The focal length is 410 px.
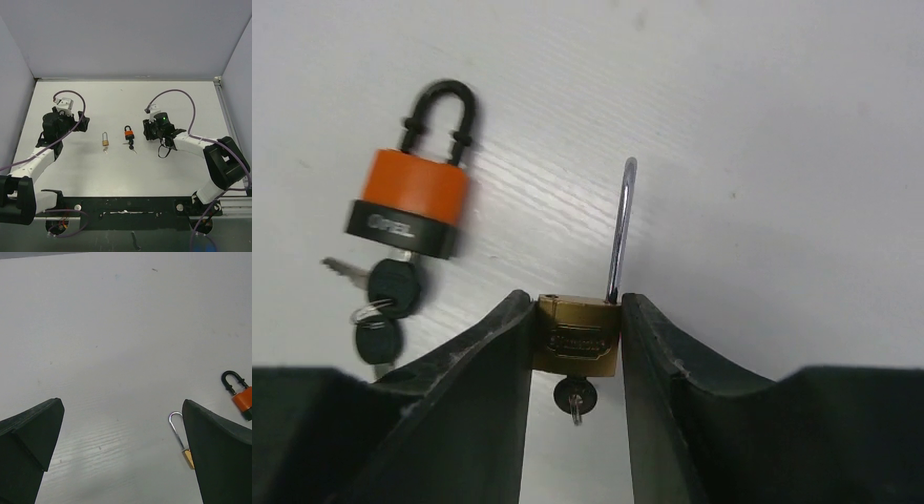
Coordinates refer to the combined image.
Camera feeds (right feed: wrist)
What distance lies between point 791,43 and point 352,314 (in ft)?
0.81

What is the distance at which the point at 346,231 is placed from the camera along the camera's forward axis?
182mm

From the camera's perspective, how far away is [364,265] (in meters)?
0.20

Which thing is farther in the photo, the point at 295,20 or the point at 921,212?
the point at 295,20

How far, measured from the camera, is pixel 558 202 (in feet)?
0.65

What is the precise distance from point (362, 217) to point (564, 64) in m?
0.12

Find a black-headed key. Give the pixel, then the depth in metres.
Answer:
(575,397), 0.142 metres

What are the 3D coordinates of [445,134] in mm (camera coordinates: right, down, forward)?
(-68, -56, 201)

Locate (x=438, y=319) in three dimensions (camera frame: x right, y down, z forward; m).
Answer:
(-0.071, 0.034, 0.199)

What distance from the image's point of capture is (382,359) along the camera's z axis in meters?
0.20

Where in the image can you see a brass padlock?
(577, 339)

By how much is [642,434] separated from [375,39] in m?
0.22

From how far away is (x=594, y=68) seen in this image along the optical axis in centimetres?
19.7

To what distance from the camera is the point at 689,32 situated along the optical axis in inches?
7.68

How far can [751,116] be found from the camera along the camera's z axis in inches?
7.57

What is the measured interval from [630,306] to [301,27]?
220 mm

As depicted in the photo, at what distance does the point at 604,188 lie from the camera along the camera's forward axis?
19.6 centimetres
